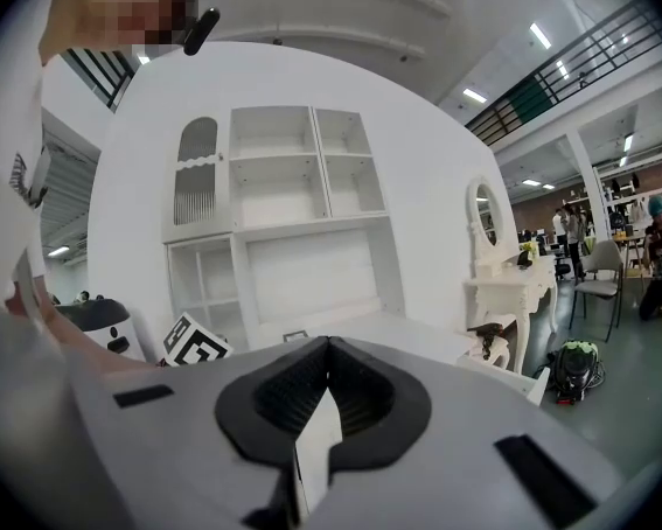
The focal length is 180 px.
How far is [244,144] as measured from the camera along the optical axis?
0.841 meters

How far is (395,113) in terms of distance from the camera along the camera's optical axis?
1091mm

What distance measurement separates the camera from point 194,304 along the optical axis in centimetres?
58.7

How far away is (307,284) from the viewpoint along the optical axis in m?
0.949

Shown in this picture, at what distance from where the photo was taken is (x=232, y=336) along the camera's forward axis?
84.4 cm

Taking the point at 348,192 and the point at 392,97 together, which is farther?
the point at 392,97

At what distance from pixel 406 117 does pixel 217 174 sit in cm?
150.3

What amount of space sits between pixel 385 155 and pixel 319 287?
97.8 cm

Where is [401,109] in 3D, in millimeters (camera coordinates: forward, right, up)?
(1112, 601, 1316)

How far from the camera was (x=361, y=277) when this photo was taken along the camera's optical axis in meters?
1.028

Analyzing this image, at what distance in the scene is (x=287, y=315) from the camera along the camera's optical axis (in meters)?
0.916

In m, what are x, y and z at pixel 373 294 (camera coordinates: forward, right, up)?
(1.044, 0.253, -0.181)

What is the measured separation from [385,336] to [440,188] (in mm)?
1184

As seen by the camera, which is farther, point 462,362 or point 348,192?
point 348,192

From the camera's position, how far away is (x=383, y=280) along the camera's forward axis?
958 millimetres

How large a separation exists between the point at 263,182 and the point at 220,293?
641mm

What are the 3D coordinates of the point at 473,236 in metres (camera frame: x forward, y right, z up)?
(1.239, 1.210, 0.225)

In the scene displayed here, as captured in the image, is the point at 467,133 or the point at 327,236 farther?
the point at 467,133

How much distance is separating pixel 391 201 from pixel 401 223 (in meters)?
0.154

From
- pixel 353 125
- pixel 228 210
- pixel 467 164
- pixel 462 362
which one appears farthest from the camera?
pixel 467 164

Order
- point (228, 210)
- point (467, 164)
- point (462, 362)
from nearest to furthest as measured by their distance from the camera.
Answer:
point (462, 362) → point (228, 210) → point (467, 164)

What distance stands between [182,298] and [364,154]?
1062 mm

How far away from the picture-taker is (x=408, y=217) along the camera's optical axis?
1.070 metres
